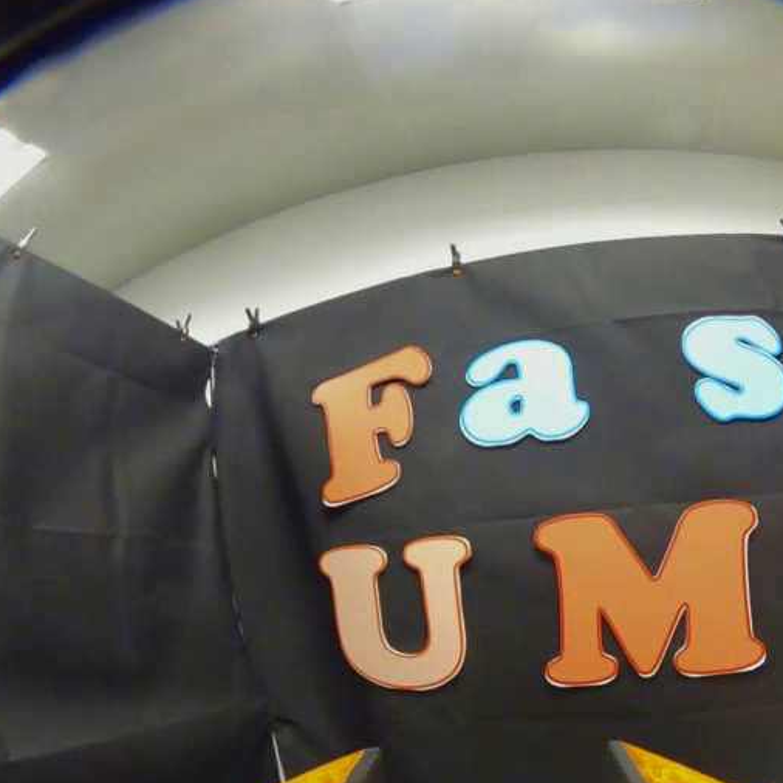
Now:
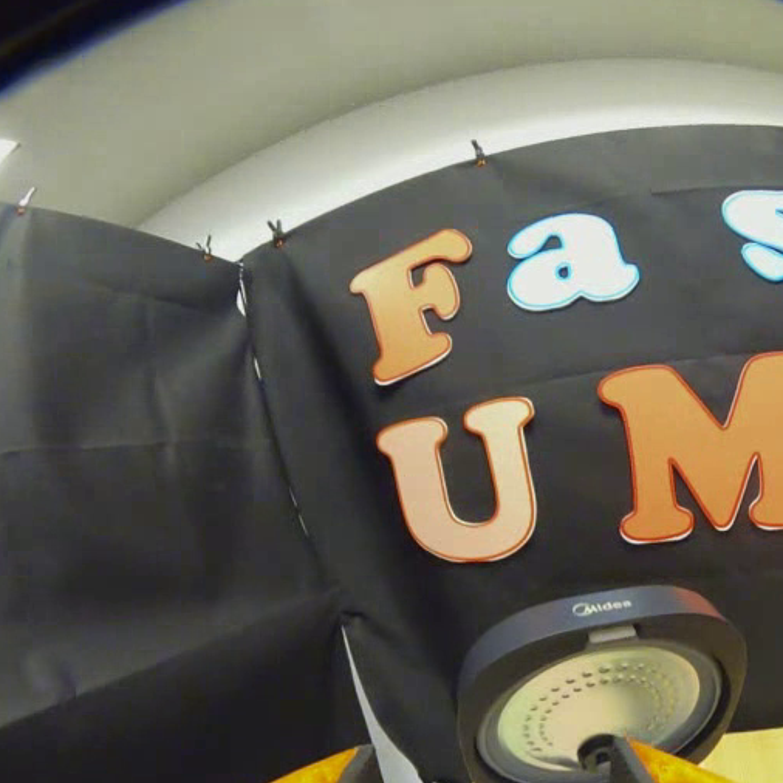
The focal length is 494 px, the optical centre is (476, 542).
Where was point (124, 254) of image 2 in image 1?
[103, 324]
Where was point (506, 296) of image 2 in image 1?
[458, 427]
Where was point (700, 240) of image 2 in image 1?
[654, 375]
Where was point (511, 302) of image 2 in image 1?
[462, 434]
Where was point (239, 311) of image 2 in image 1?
[205, 402]
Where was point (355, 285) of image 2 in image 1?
[316, 396]
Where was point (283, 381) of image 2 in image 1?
[238, 485]
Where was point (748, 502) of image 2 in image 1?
[673, 650]
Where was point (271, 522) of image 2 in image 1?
[209, 625]
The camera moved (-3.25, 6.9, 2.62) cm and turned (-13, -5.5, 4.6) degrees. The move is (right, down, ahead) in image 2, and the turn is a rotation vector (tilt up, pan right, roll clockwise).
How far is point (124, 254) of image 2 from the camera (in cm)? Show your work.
In image 1: (103, 324)
Lens distortion: too large to triangulate
Depth by eye ≈ 69.8 cm
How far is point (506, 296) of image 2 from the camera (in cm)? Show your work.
In image 1: (458, 427)
Lens distortion: too large to triangulate
Depth by eye ≈ 81.6 cm
